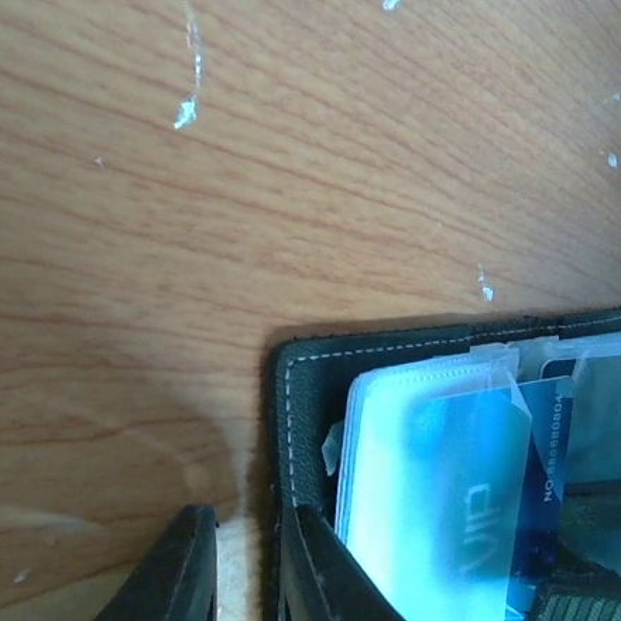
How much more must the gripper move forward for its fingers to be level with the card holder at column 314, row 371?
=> 19 millimeters.
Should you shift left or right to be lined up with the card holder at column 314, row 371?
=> Right.
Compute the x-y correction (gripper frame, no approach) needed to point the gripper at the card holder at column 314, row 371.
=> Right by 12 millimeters, up by 23 millimeters.
